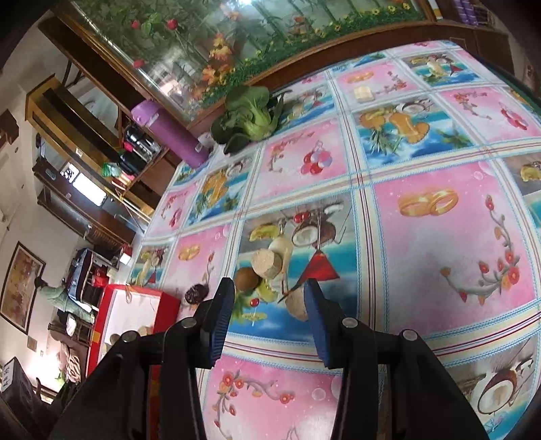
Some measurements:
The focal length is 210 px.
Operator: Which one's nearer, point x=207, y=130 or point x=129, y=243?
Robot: point x=207, y=130
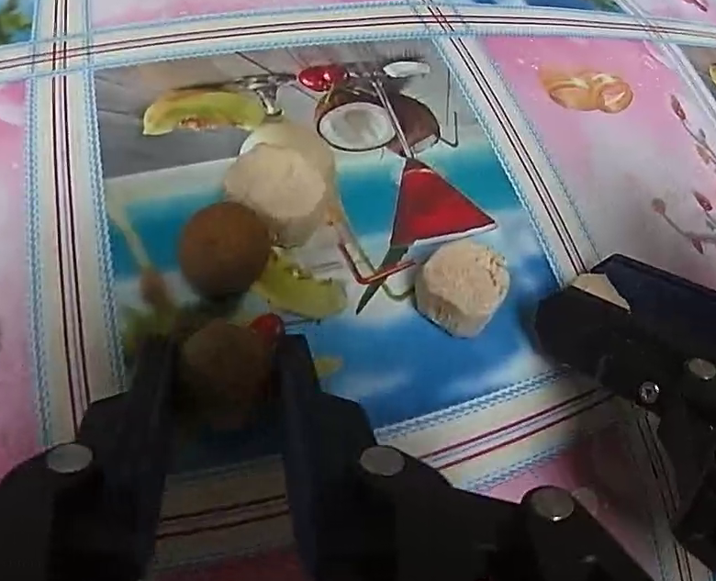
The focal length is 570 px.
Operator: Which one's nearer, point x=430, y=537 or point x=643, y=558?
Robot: point x=430, y=537
